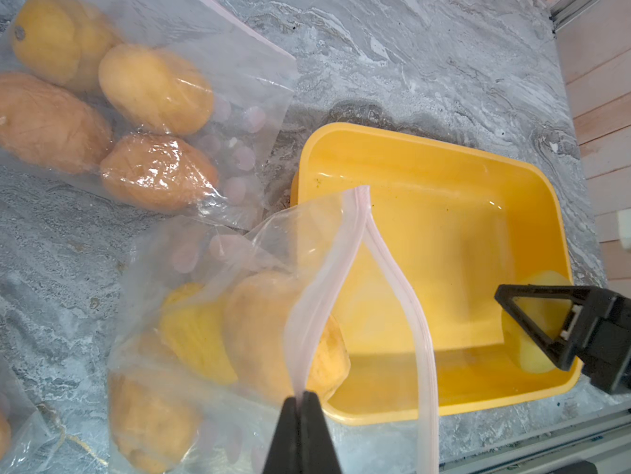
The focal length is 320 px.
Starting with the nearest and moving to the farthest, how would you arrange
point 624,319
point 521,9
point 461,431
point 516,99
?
point 624,319, point 461,431, point 516,99, point 521,9

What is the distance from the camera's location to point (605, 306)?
0.255m

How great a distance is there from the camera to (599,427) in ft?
1.578

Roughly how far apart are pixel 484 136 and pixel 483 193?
97mm

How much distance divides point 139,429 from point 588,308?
346 mm

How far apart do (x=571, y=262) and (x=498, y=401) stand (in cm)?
32.0

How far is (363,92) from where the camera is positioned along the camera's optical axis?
404mm

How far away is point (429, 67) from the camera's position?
46.1 cm

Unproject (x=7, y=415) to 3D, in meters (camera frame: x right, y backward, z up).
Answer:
(-0.215, -0.214, -0.116)

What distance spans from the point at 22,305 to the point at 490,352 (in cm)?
48.2

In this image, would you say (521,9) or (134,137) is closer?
(134,137)

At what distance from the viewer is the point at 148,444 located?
0.218m

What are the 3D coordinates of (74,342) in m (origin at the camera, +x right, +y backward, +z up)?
(-0.192, -0.246, -0.078)

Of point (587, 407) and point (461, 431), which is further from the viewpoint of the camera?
point (587, 407)

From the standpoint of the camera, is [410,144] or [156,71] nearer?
[156,71]

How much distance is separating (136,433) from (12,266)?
0.155 metres

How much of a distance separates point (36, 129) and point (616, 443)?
2.495 ft

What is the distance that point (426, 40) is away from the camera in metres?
0.468

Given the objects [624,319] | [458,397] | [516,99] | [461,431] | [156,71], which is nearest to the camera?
[156,71]

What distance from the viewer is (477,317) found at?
0.413 metres

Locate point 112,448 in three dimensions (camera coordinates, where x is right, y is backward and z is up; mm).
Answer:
(-158, -243, -153)

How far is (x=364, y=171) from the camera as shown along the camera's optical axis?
373 millimetres

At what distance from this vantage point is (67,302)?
9.75 inches
